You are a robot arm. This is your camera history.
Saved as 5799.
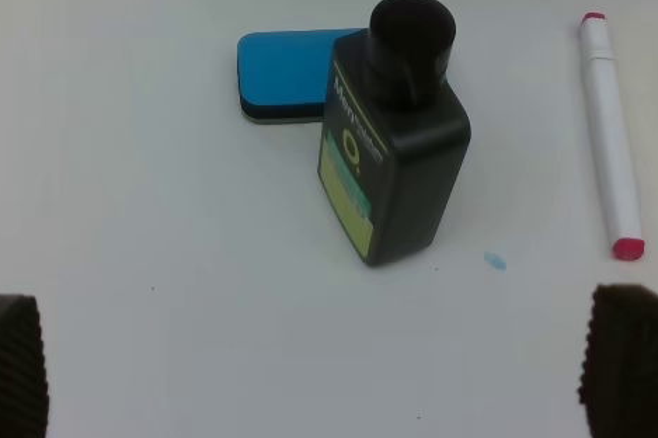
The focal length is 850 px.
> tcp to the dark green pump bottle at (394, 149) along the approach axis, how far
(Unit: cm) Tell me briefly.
Still 18.9 centimetres.
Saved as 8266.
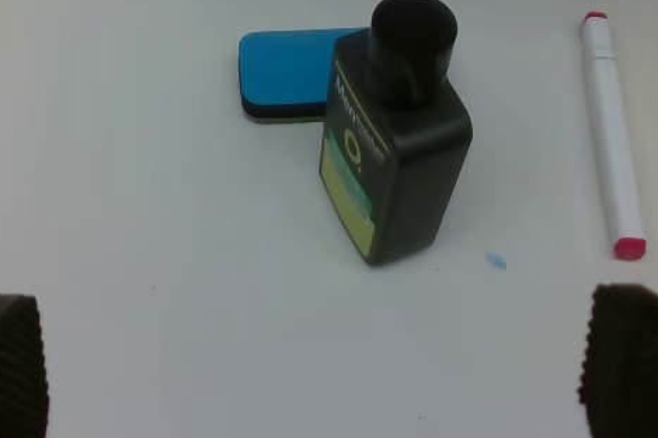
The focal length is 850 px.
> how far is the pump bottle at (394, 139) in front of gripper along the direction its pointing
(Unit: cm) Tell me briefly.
19.0 centimetres from the fingertips.
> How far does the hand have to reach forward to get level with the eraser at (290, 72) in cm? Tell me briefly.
I'd say 31.5 centimetres.
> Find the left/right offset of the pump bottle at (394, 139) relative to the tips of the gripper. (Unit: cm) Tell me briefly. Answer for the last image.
Looks like 3.8 centimetres to the right.
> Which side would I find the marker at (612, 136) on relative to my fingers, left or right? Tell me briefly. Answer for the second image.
Right, as far as I can tell.
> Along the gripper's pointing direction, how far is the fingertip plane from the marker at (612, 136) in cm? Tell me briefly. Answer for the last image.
Around 29.2 centimetres to go.
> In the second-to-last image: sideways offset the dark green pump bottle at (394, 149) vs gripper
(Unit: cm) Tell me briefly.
My estimate is 3.8 centimetres to the right.
